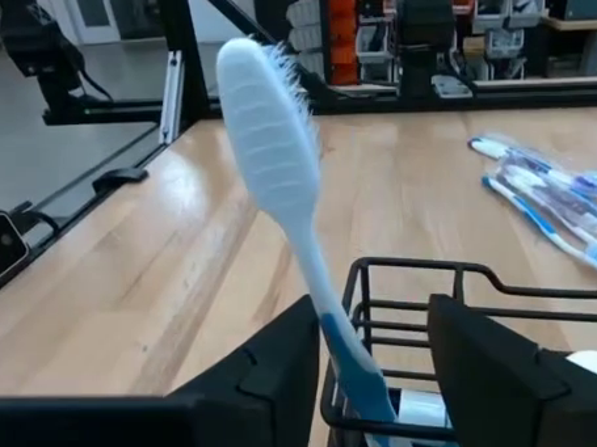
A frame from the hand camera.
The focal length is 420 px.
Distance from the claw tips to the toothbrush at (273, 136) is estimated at 0.05 m.
